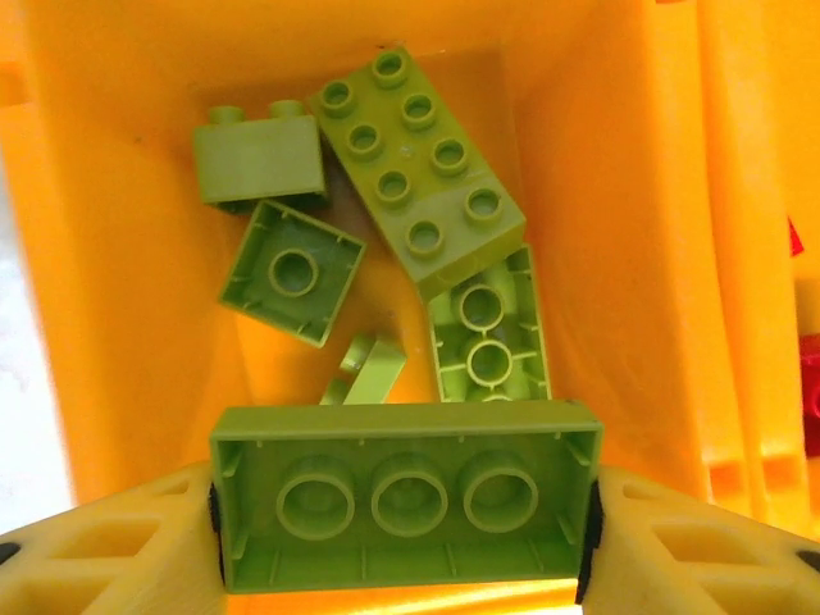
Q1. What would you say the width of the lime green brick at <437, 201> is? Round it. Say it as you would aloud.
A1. Three centimetres.

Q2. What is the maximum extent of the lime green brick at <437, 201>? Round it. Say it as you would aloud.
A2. Six centimetres.

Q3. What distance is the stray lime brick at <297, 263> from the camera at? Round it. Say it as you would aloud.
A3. Fourteen centimetres.

